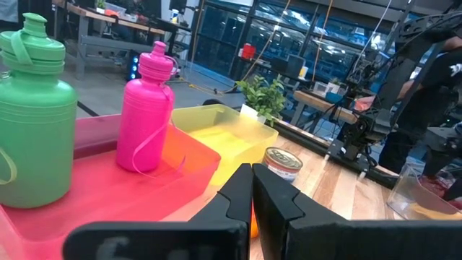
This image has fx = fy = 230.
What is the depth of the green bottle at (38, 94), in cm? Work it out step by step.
Real size ~ 20.1 cm
Opposite edges: (38, 15), (38, 206)
Size in the image = 206 - 15 = 191 px
Depth = focal length * real size / size in the image = 230 * 20.1 / 191 = 24.2 cm
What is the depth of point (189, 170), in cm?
40.4
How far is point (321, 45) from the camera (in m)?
4.069
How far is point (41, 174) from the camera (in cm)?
24.7
